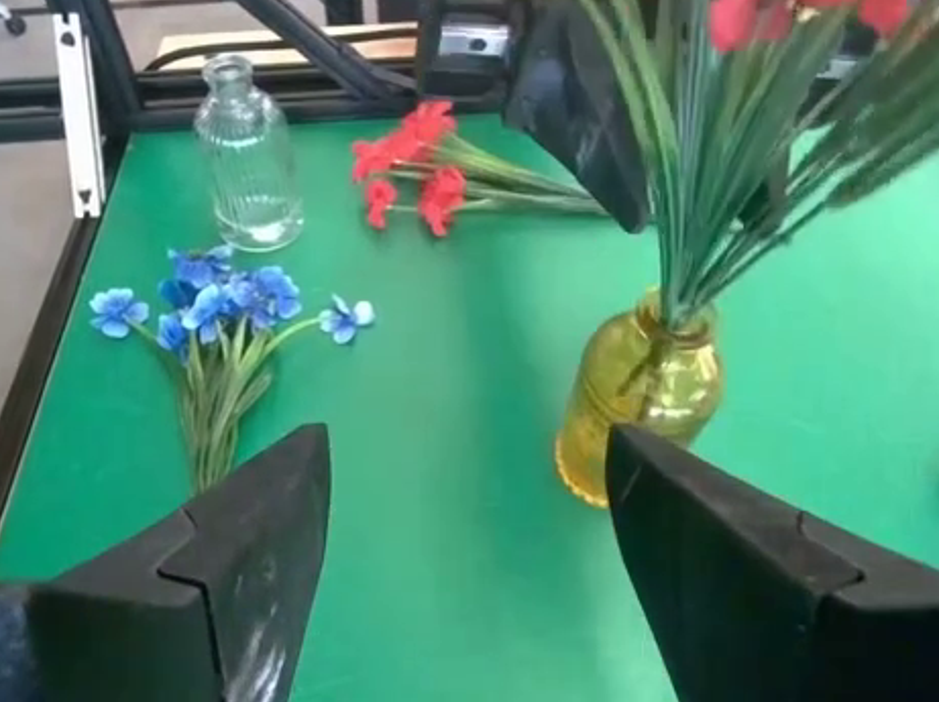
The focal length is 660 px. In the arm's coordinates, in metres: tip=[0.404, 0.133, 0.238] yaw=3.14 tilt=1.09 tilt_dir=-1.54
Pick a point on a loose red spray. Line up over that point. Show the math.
Loose red spray: pixel (422, 167)
Where the gripper would land: below the picture
Error right in the picture ≈ -0.015 m
Error up in the picture ≈ 0.372 m
Picture right, in the arm's axes = (cos(yaw), sin(yaw)) = (cos(3.14), sin(3.14)) = (-1.000, 0.002)
Picture up, in the arm's axes = (-sin(yaw), cos(yaw)) = (-0.002, -1.000)
Move = error right * picture right + error up * picture up = -0.015 * (-1.000, 0.002) + 0.372 * (-0.002, -1.000) = (0.014, -0.372) m
New position = tip + move = (0.404, 0.133) + (0.014, -0.372) = (0.418, -0.239) m
Length of the move = sqrt(0.014^2 + (-0.372)^2) = 0.372 m
Lined up before moving (within 0.02 m)? 0.372 >= 0.02, so no
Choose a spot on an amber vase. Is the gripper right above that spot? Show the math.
Amber vase: pixel (642, 399)
Where the gripper would land: below the picture
Error right in the picture ≈ 0.077 m
Error up in the picture ≈ 0.106 m
Picture right, in the arm's axes = (cos(yaw), sin(yaw)) = (cos(3.14), sin(3.14)) = (-1.000, 0.002)
Picture up, in the arm's axes = (-sin(yaw), cos(yaw)) = (-0.002, -1.000)
Move = error right * picture right + error up * picture up = 0.077 * (-1.000, 0.002) + 0.106 * (-0.002, -1.000) = (-0.077, -0.106) m
New position = tip + move = (0.404, 0.133) + (-0.077, -0.106) = (0.327, 0.027) m
Length of the move = sqrt((-0.077)^2 + (-0.106)^2) = 0.131 m
Lined up (within 0.02 m)? 0.131 >= 0.02, so no
